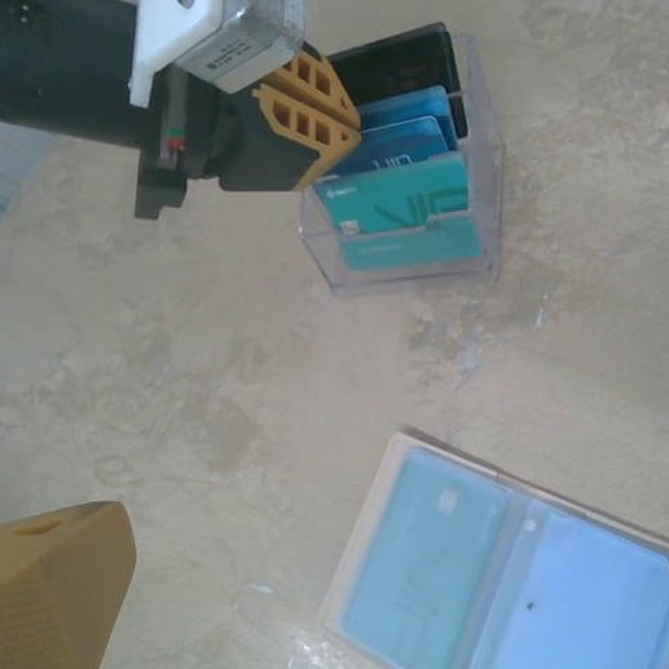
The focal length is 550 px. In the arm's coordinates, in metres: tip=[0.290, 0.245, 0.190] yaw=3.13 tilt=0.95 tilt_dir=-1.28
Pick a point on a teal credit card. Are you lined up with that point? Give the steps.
Teal credit card: at (399, 216)
Where the gripper would land if lowered straight down: (560, 558)
Error right in the image ≈ -0.063 m
Error up in the image ≈ 0.175 m
Image right, in the arm's axes = (cos(yaw), sin(yaw)) = (cos(3.13), sin(3.13)) = (-1.000, 0.012)
Image up, in the arm's axes = (-sin(yaw), cos(yaw)) = (-0.012, -1.000)
Move = error right × image right + error up × image up = -0.063 × (-1.000, 0.012) + 0.175 × (-0.012, -1.000) = (0.061, -0.176) m
New position = tip + move = (0.290, 0.245) + (0.061, -0.176) = (0.351, 0.069) m
Length of the move = √(0.061² + (-0.176)²) = 0.186 m
Lined up (within 0.02 m)? 0.186 ≥ 0.02, so no
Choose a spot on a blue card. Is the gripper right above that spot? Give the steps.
Blue card: at (429, 101)
Where the gripper would land if lowered straight down: (560, 558)
Error right in the image ≈ -0.033 m
Error up in the image ≈ 0.218 m
Image right, in the arm's axes = (cos(yaw), sin(yaw)) = (cos(3.13), sin(3.13)) = (-1.000, 0.012)
Image up, in the arm's axes = (-sin(yaw), cos(yaw)) = (-0.012, -1.000)
Move = error right × image right + error up × image up = -0.033 × (-1.000, 0.012) + 0.218 × (-0.012, -1.000) = (0.030, -0.218) m
New position = tip + move = (0.290, 0.245) + (0.030, -0.218) = (0.320, 0.027) m
Length of the move = √(0.030² + (-0.218)²) = 0.220 m
Lined up (within 0.02 m)? 0.220 ≥ 0.02, so no
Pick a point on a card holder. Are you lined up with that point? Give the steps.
Card holder: at (424, 229)
Where the gripper would land if lowered straight down: (560, 558)
Error right in the image ≈ -0.047 m
Error up in the image ≈ 0.159 m
Image right, in the arm's axes = (cos(yaw), sin(yaw)) = (cos(3.13), sin(3.13)) = (-1.000, 0.012)
Image up, in the arm's axes = (-sin(yaw), cos(yaw)) = (-0.012, -1.000)
Move = error right × image right + error up × image up = -0.047 × (-1.000, 0.012) + 0.159 × (-0.012, -1.000) = (0.045, -0.160) m
New position = tip + move = (0.290, 0.245) + (0.045, -0.160) = (0.335, 0.085) m
Length of the move = √(0.045² + (-0.160)²) = 0.166 m
Lined up (within 0.02 m)? 0.166 ≥ 0.02, so no
